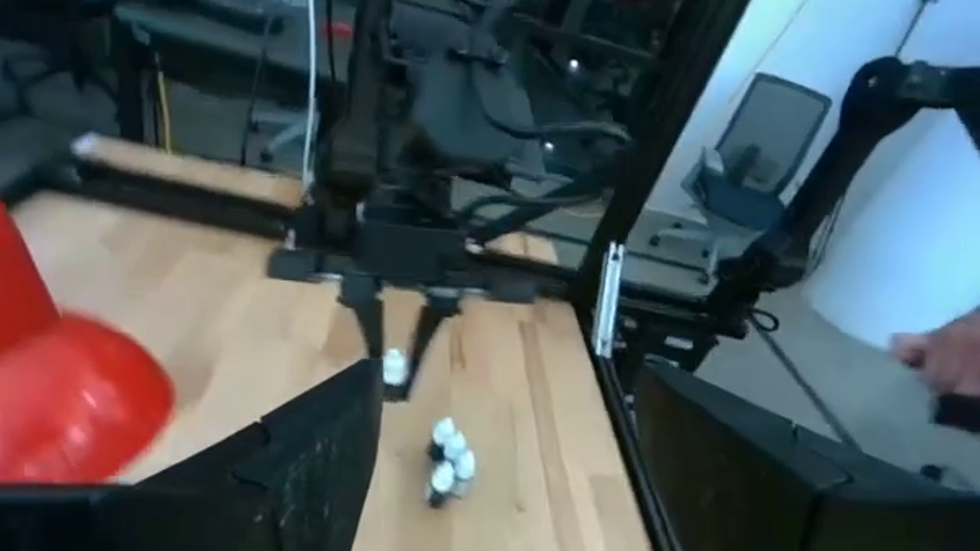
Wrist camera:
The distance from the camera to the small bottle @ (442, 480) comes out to 17 inches.
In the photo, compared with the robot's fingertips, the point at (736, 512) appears lower.
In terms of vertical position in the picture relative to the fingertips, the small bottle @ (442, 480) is further down.
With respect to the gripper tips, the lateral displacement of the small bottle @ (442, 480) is 1 inch to the left.
